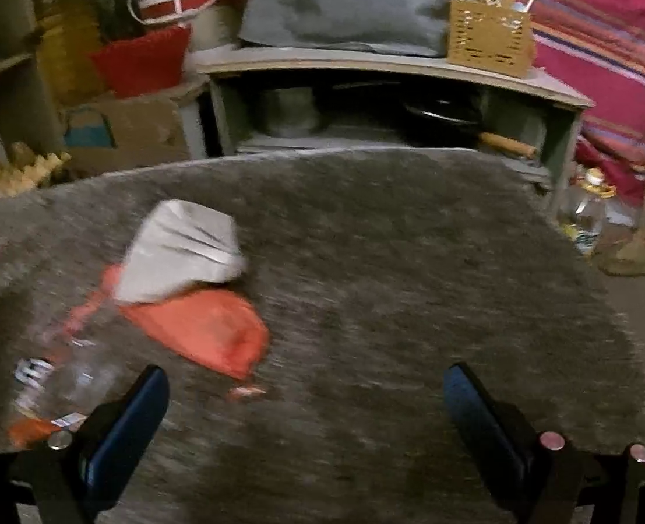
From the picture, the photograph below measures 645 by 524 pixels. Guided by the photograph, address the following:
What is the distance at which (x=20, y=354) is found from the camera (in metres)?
0.18

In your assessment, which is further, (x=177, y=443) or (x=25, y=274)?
(x=25, y=274)

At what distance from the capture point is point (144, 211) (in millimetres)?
291

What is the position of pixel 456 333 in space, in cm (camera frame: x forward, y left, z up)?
(19.1, -7.6, -4.0)

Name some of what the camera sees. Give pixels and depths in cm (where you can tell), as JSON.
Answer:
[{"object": "white wrapper", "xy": [184, 251], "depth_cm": 21.2}, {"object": "carpet", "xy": [420, 289], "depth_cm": 21.8}, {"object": "low shelf", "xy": [397, 73]}, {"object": "orange wrapper", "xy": [210, 330], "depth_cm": 18.7}, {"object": "clear plastic wrapper", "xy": [64, 376]}, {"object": "wicker box", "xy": [490, 32], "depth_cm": 50.6}]

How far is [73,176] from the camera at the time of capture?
2.212ft

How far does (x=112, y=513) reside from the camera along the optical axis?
11.4 cm

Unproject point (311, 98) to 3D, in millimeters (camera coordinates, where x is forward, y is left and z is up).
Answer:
(746, 22, 365)

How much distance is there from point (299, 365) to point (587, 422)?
16.2cm

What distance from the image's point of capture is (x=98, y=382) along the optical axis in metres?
0.17

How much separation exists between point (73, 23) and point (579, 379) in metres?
1.08

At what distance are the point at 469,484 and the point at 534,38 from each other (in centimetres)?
108.7

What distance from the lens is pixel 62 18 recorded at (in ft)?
1.75

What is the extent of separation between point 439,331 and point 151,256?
18.4 centimetres

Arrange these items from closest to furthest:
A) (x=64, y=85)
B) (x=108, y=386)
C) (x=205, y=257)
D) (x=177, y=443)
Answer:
1. (x=177, y=443)
2. (x=108, y=386)
3. (x=205, y=257)
4. (x=64, y=85)

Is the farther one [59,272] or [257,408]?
[59,272]

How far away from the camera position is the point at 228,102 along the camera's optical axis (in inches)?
27.15

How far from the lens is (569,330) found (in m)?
0.18
